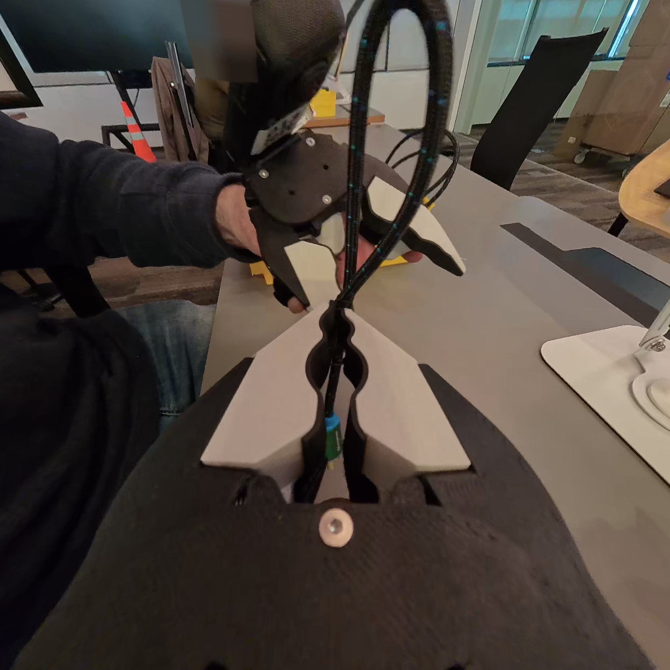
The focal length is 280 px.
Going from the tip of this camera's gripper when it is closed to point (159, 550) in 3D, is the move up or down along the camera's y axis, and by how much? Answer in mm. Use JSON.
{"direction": "down", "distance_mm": 51}

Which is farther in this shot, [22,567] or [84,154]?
[84,154]

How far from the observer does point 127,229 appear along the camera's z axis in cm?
28.2

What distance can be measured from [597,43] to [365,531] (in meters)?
1.303

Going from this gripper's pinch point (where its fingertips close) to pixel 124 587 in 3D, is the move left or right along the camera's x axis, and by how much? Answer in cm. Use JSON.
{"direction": "left", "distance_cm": 3.2}

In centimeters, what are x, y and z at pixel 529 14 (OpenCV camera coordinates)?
(260.2, -429.5, 376.7)

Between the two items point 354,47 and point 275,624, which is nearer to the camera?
point 275,624

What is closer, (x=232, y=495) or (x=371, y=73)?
(x=232, y=495)

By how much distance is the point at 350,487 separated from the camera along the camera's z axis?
0.802 feet

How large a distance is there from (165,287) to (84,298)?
133.3 cm

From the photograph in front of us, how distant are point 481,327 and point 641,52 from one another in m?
4.000

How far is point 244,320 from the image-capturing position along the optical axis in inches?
16.00

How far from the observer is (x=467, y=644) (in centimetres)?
3.8

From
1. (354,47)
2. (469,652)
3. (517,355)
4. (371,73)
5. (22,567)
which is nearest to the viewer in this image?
(469,652)

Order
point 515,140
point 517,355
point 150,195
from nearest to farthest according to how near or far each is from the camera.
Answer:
point 150,195 → point 517,355 → point 515,140

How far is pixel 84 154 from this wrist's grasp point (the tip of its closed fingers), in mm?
329

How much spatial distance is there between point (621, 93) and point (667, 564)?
4148 mm

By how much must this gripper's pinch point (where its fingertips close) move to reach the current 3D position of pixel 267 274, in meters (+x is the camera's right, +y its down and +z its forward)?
(-0.110, -0.083, 0.300)

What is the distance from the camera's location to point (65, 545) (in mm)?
221

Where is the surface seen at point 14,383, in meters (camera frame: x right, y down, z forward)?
(-0.252, 0.038, 0.221)

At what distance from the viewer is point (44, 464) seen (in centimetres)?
22.0

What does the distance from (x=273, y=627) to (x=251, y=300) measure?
433mm

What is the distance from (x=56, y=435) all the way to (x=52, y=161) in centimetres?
26.1

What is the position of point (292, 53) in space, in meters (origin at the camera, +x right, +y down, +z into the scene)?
(-0.016, -0.105, 0.105)

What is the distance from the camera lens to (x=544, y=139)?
3.862 metres

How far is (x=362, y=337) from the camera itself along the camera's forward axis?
107mm

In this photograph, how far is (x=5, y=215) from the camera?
0.855 feet
